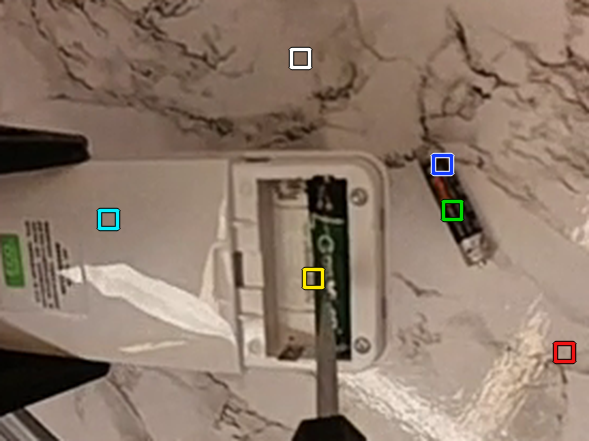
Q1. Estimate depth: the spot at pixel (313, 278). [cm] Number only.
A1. 17

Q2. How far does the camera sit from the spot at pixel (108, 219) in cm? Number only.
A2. 18

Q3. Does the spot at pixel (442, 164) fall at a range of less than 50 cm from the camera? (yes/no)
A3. Yes.

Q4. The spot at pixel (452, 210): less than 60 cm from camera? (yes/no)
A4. Yes.

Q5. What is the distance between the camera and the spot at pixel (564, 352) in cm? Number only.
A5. 24

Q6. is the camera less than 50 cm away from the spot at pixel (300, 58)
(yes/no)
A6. Yes.

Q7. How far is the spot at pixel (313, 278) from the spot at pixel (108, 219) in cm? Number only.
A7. 5

